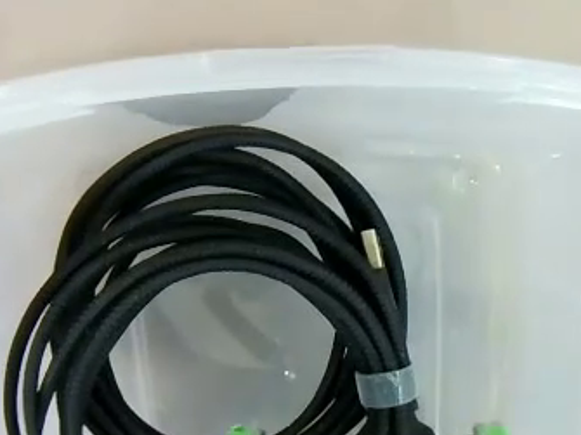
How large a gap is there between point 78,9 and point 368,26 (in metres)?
0.106

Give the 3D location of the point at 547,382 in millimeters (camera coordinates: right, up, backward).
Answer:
(115, -73, -258)

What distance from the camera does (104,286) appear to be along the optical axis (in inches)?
6.76

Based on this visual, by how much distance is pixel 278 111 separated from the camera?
0.694 ft

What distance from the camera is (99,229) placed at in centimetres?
18.1

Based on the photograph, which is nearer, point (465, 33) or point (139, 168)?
point (139, 168)

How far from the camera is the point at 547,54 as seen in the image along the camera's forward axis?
229mm

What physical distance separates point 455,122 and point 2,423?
187 mm

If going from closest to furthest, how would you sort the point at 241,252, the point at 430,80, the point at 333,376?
1. the point at 430,80
2. the point at 241,252
3. the point at 333,376

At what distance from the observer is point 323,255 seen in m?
0.185

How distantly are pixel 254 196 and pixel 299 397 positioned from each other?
0.331 ft

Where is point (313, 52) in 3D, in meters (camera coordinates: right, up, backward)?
(0.004, 0.030, -0.111)

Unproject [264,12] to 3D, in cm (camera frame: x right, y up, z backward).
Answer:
(-1.1, 7.4, -22.0)

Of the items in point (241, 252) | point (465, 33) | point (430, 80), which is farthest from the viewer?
point (465, 33)

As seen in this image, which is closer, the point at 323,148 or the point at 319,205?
the point at 319,205

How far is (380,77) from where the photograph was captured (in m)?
0.112

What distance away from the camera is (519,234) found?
242 mm

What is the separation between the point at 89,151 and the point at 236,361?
0.096m

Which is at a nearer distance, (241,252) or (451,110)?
(241,252)

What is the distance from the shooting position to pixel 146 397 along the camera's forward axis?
9.25 inches

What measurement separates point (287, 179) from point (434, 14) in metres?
0.093

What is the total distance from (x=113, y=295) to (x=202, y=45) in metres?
0.099

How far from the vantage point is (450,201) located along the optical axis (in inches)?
9.04
